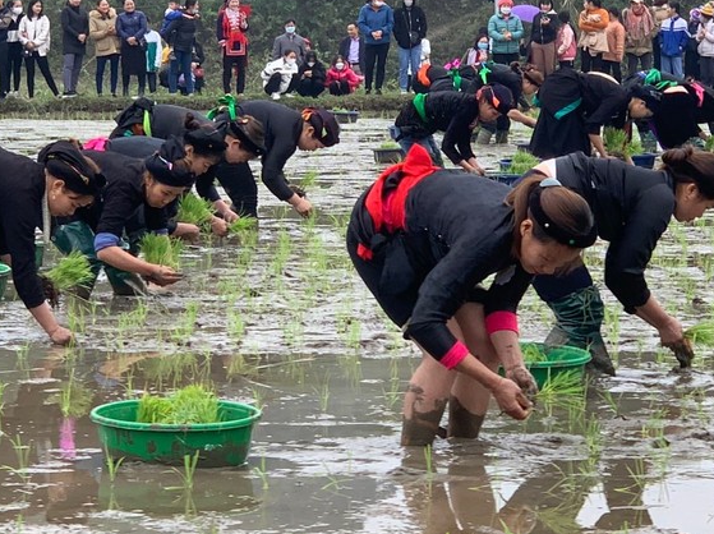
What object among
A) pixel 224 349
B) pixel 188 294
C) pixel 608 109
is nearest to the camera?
pixel 224 349

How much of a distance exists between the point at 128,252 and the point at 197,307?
0.51 m

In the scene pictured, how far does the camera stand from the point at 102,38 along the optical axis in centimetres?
2679

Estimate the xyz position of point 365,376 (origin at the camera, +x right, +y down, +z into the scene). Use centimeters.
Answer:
(4, 48, 779)

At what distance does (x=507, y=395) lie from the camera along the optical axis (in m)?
5.68

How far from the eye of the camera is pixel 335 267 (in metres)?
11.0

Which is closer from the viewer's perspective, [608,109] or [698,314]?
[698,314]

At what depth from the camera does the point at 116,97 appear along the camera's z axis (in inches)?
1055

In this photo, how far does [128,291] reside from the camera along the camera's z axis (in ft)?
32.5

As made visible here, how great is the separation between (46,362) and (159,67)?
2153cm

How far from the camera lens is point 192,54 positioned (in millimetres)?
29563

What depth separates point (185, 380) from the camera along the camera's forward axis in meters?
7.66

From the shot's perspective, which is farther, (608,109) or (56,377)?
(608,109)

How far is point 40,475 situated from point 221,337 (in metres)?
2.70

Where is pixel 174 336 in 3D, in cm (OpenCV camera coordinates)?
(-89, 34, 862)

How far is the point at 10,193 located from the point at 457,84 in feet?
22.9

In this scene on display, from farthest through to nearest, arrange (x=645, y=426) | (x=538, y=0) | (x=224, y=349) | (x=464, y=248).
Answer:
(x=538, y=0)
(x=224, y=349)
(x=645, y=426)
(x=464, y=248)

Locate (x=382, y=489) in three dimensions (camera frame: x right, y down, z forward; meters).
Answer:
(0.08, 0.74, 5.86)

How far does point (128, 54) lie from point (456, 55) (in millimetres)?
19000

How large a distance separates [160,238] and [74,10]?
1698cm

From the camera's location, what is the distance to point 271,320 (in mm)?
9142

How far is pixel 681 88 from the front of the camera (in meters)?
12.4

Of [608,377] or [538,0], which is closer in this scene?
[608,377]
